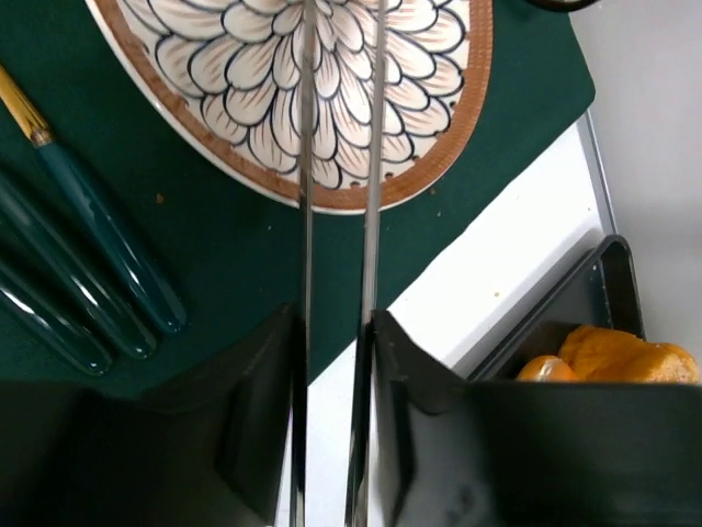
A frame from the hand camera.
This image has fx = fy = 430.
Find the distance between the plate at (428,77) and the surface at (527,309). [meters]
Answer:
0.207 meters.
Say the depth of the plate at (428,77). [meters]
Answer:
0.240 meters.
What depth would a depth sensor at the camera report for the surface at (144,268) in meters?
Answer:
0.163 meters.
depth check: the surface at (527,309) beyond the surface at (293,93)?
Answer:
Yes.
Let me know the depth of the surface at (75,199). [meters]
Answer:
0.149 meters.
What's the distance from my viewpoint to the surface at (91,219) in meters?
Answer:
0.152 meters.
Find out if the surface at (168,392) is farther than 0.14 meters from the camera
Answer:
No.
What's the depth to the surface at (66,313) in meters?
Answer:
0.150 meters.
